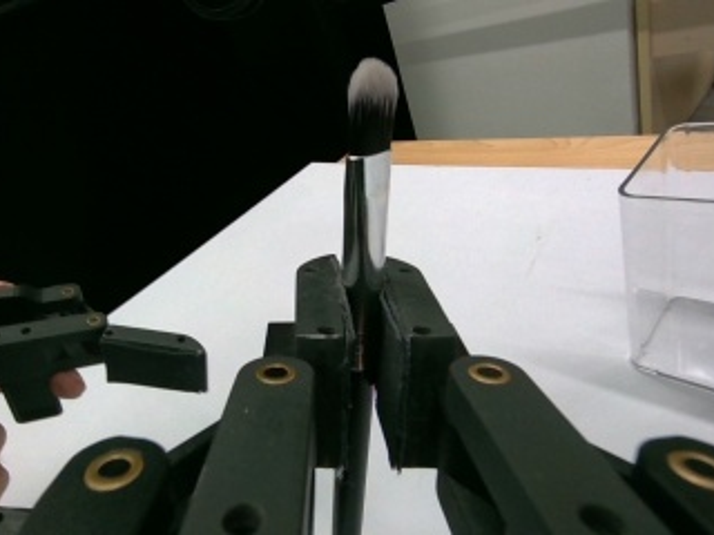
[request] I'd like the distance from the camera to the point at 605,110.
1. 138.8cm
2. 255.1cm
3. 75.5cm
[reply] 1.
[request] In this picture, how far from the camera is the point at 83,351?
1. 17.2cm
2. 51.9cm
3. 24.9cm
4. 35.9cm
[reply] 1.
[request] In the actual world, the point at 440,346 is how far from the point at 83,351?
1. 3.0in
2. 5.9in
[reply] 2.
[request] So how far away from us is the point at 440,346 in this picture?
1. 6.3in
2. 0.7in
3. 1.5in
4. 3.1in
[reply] 4.
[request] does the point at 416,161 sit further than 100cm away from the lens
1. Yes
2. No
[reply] 2.
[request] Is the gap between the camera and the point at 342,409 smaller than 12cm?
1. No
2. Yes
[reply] 2.
